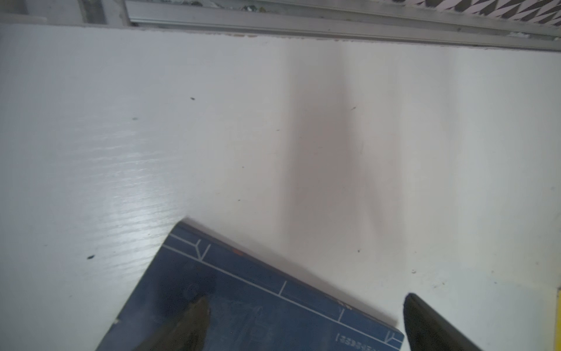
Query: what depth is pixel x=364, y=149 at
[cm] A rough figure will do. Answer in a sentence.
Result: The estimated depth of pixel x=364, y=149 from the camera is 16 cm.
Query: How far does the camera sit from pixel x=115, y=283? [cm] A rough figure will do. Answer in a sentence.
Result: In this image, the depth of pixel x=115, y=283 is roughly 10 cm.
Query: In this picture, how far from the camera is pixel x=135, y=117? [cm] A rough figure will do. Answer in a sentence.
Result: The camera is separated from pixel x=135, y=117 by 10 cm.
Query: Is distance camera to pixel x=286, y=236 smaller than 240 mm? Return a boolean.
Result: True
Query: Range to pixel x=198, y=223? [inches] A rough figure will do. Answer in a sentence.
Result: The distance between the lens and pixel x=198, y=223 is 5 in.
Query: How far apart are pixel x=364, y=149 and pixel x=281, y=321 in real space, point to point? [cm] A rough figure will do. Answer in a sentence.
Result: The vector from pixel x=364, y=149 to pixel x=281, y=321 has a length of 13 cm.
